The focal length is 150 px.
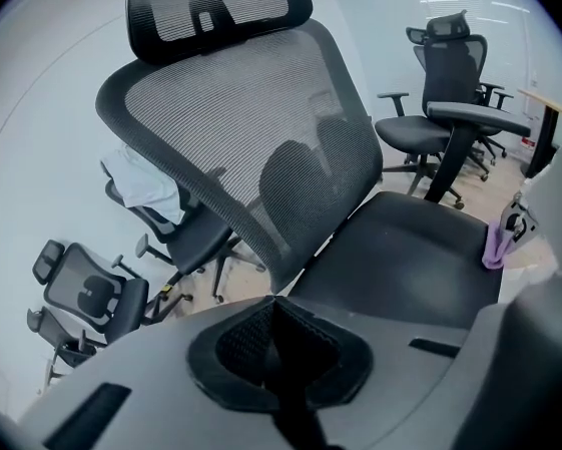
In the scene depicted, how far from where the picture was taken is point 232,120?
7.87 inches

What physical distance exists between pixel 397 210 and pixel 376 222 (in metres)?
0.078

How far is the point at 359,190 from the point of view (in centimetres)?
37.4

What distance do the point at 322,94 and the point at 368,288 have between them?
1.422ft

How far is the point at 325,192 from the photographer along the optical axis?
0.310 meters

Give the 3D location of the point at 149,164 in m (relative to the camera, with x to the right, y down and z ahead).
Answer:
(-0.820, -0.380, 0.728)

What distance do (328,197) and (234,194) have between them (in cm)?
19.7

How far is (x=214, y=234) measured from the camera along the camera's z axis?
2.417ft

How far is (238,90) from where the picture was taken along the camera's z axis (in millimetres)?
192

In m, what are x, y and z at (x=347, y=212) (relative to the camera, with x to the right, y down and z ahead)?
(0.174, -0.031, 0.382)

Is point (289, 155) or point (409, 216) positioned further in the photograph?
point (409, 216)

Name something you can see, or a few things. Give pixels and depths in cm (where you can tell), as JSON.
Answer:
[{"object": "seat", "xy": [404, 256], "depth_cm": 31.5}, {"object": "mesh backrest", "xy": [254, 135]}, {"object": "cloth", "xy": [494, 246]}]

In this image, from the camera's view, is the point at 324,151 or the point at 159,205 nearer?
the point at 324,151

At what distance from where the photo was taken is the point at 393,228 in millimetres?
374

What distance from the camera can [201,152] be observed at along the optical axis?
0.622ft

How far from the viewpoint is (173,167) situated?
173 mm

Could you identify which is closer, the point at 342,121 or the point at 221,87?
the point at 221,87

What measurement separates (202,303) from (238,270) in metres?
0.386
